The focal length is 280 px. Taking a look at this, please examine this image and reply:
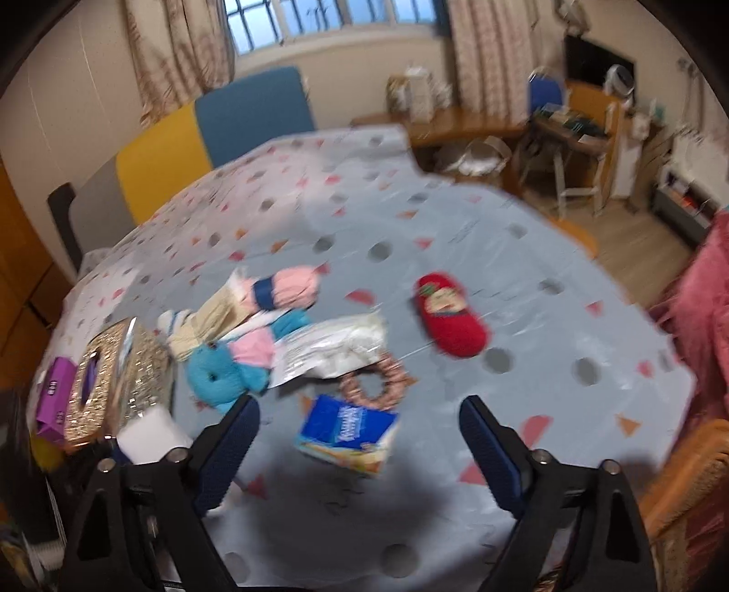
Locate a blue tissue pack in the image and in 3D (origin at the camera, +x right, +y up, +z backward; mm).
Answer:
[346,433], at (-9, -90, -207)

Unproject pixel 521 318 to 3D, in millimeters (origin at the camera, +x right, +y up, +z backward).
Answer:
(179, -1, -269)

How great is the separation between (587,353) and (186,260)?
699 mm

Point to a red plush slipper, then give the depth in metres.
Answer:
(449,314), 0.263 metres

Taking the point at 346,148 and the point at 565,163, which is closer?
the point at 346,148

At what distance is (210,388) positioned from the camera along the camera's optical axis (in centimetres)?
24.6

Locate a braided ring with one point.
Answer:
[373,387]

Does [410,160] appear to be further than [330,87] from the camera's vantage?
No

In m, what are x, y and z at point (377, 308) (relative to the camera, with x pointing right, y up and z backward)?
(0.022, 0.011, -0.323)

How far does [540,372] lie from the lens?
0.743 ft

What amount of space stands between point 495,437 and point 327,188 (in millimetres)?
538

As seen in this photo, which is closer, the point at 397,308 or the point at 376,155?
the point at 397,308

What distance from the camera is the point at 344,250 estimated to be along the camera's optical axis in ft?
1.314

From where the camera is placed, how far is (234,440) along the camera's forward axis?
0.088 metres

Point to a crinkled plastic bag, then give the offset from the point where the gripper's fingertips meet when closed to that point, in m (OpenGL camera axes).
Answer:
(327, 346), offset (-0.028, 0.011, -0.117)

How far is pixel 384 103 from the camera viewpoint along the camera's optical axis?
1.006 m

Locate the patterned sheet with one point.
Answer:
(410,219)

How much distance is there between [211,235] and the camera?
527 mm

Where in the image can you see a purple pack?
[52, 396]

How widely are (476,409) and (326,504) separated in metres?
0.171

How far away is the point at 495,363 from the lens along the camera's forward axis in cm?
24.6

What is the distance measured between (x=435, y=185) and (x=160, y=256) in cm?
68.8

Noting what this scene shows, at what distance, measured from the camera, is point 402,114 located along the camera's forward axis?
925 mm
